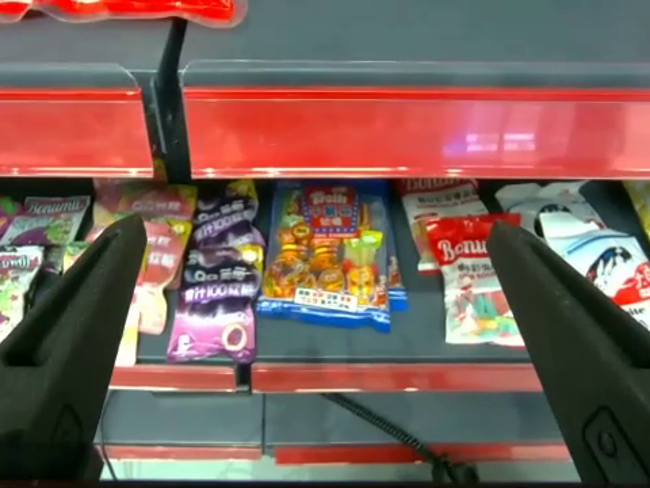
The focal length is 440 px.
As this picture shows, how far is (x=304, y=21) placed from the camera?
0.210 metres

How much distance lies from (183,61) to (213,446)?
79.9cm

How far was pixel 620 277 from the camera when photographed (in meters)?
0.564

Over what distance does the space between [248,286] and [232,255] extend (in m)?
0.057

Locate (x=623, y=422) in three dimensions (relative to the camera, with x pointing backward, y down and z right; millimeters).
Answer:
(-80, 30, 50)

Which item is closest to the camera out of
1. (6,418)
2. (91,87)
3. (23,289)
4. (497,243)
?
(6,418)

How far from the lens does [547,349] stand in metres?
0.105

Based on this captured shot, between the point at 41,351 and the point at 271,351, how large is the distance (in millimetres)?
459

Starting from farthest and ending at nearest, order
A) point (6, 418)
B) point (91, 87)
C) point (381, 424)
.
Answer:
point (381, 424) → point (91, 87) → point (6, 418)

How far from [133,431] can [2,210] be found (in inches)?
18.70

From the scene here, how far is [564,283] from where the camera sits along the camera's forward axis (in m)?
0.105

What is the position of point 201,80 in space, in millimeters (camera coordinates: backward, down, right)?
(-187, -69, -53)

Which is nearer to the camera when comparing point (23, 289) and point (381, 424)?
point (23, 289)

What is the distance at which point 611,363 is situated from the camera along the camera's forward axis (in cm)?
8.3

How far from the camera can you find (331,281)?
543 mm

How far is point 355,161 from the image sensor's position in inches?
8.12

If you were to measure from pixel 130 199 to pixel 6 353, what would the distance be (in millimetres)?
590

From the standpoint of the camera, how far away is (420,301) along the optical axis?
1.895 feet

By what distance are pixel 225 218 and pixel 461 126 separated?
0.456 metres

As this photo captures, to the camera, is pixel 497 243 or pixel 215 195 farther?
pixel 215 195

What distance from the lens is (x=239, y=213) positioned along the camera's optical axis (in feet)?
2.014

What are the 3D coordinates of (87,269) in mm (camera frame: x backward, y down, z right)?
(-95, 6, -53)

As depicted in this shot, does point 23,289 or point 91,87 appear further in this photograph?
point 23,289
